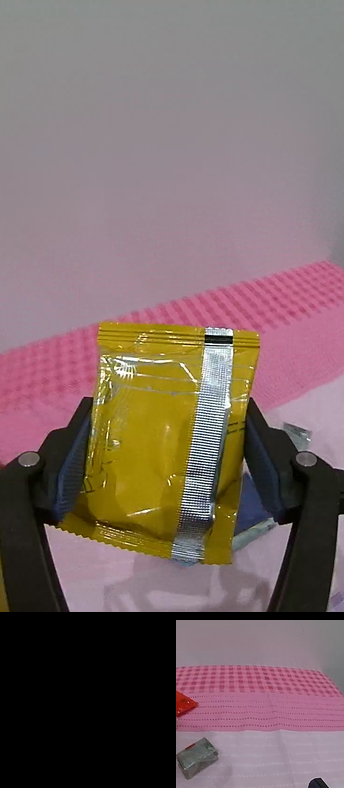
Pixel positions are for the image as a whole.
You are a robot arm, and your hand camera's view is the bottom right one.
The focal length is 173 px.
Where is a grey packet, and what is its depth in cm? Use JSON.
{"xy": [196, 758], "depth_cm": 25.2}
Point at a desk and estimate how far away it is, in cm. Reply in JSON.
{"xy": [264, 769], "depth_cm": 27.1}
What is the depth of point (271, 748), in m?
0.301
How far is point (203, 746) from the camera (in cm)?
26.8
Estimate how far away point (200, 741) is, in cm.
27.5
